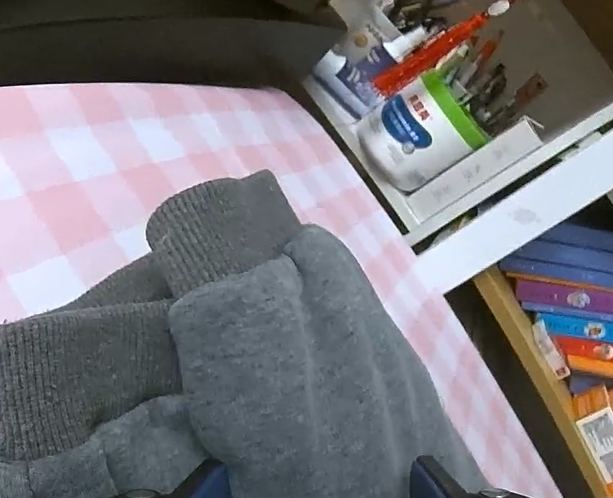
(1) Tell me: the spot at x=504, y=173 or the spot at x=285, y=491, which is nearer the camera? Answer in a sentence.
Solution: Looking at the spot at x=504, y=173 and the spot at x=285, y=491, what sits nearer the lens is the spot at x=285, y=491.
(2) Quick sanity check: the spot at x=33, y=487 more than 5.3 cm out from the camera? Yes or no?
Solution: Yes
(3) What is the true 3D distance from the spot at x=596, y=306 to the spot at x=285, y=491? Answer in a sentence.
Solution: The 3D distance between the spot at x=596, y=306 and the spot at x=285, y=491 comes to 47.7 cm.
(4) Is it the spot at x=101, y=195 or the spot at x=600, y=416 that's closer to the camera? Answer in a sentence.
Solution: Of the spot at x=101, y=195 and the spot at x=600, y=416, the one in front from the camera's view is the spot at x=101, y=195.
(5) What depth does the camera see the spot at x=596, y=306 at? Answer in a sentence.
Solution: Looking through the camera, the spot at x=596, y=306 is about 49.2 cm away.
